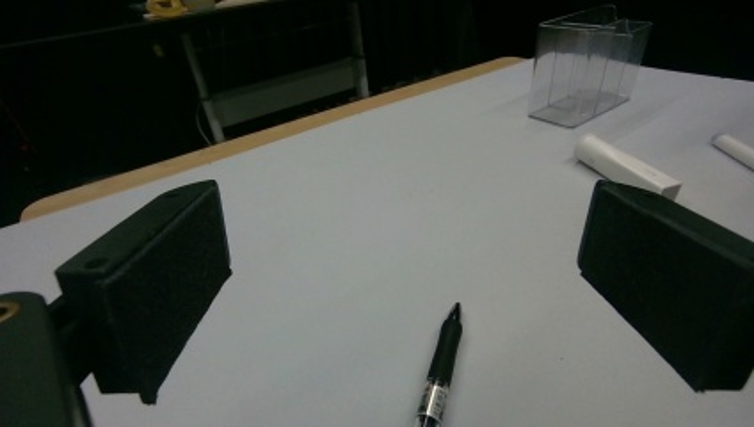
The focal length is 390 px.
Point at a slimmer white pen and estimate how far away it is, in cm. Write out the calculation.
Location: (621, 168)
Edges: (577, 144), (674, 196)
Span in the image = √((674 - 577)² + (196 - 144)²) = 110 px
True span ≈ 8.9 cm
Distance = focal length × true span / span in the image = 390 × 8.9 / 110 = 31.6 cm
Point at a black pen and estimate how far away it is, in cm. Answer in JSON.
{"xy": [443, 360], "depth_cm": 19.6}
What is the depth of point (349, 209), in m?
0.34
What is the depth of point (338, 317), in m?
0.24
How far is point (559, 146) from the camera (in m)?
0.39
